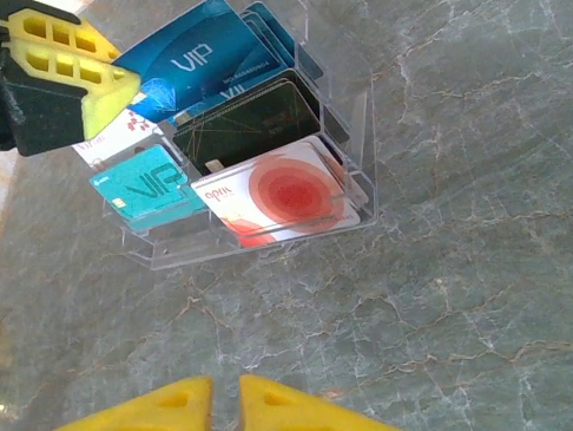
- claw alignment to the blue credit card @ (205, 53): left: 1.0 cm, then up: 4.9 cm
